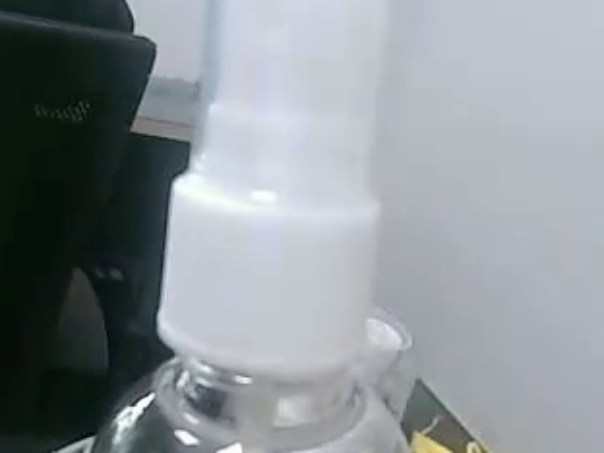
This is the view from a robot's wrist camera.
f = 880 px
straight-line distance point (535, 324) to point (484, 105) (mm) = 309
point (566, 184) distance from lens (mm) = 1081
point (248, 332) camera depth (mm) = 97
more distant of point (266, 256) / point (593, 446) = point (593, 446)
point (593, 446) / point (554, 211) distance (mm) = 279
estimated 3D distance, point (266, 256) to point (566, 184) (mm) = 1036
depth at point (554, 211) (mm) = 1097
